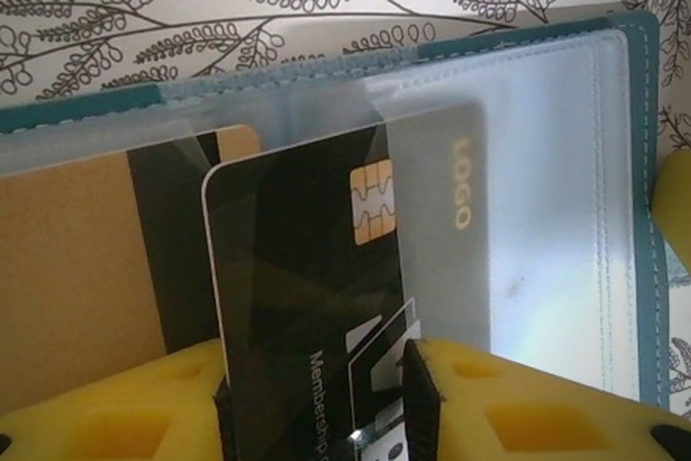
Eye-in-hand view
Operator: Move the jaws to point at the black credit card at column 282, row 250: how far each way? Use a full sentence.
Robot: The in-plane displacement between the gripper axis and the black credit card at column 282, row 250 amounts to 6 millimeters to the left and 26 millimeters up.
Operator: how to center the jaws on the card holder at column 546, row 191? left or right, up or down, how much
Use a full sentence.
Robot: Centering the claw on the card holder at column 546, row 191 means moving it 44 millimeters to the right and 10 millimeters up.
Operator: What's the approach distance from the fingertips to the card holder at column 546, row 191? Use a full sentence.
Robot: The axial distance from the jaws to the card holder at column 546, row 191 is 36 millimeters.
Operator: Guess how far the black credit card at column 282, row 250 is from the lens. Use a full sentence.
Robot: The distance from the camera to the black credit card at column 282, row 250 is 77 millimeters.
